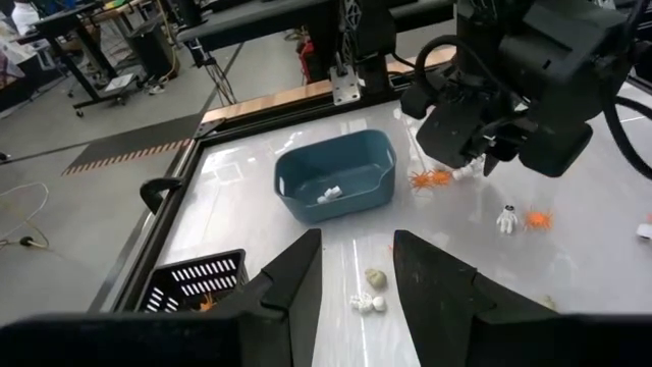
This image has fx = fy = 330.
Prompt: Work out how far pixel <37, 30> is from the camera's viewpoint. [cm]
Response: Approx. 321.2cm

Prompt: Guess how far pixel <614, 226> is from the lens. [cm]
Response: Approx. 32.2cm

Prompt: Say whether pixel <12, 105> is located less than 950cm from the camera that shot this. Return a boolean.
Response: True

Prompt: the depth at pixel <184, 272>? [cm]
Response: Approx. 36.4cm

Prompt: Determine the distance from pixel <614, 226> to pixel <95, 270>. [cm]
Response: Approx. 216.9cm

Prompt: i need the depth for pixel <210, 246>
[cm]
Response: Approx. 44.8cm

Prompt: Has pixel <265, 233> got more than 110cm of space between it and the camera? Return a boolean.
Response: False

